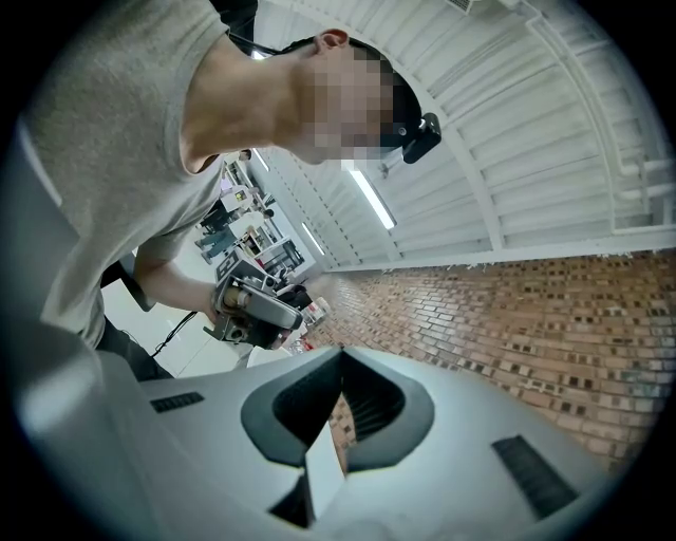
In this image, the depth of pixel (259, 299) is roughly 19.8 cm.
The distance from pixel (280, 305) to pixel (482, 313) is 126.4 cm.
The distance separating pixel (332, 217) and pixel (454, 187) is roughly 289.1 cm.
